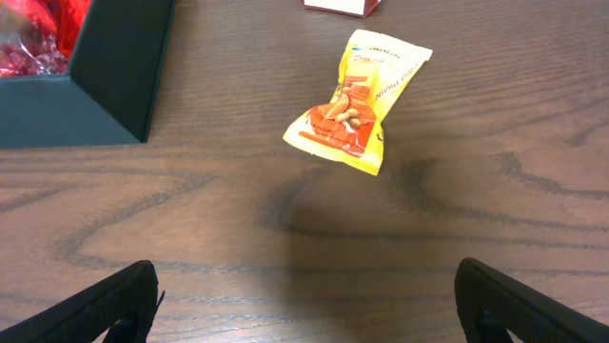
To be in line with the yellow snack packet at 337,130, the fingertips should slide 2 centimetres right.
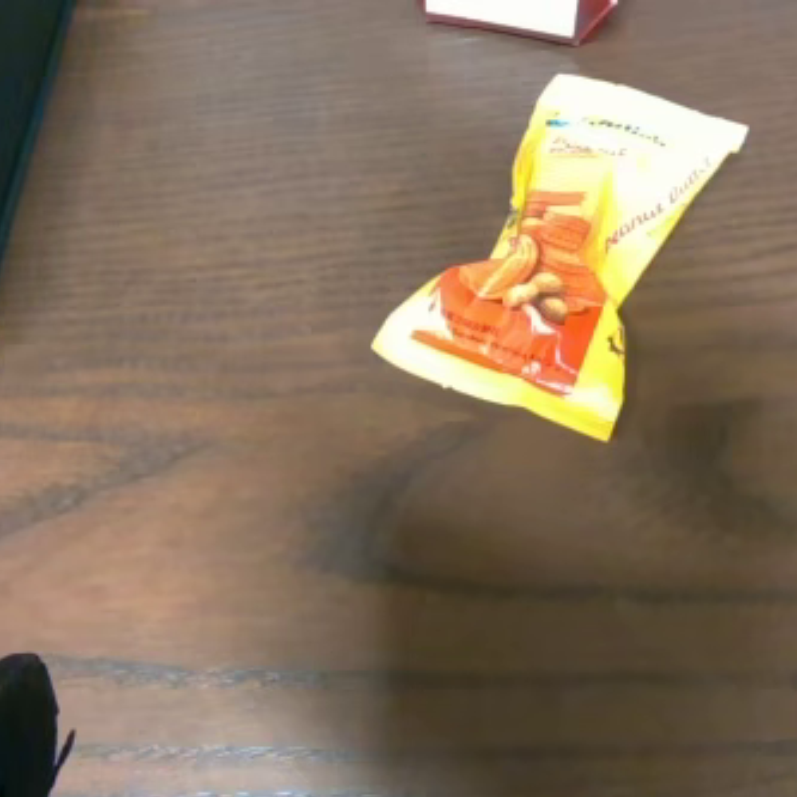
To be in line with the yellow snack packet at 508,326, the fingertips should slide 2 centimetres right.
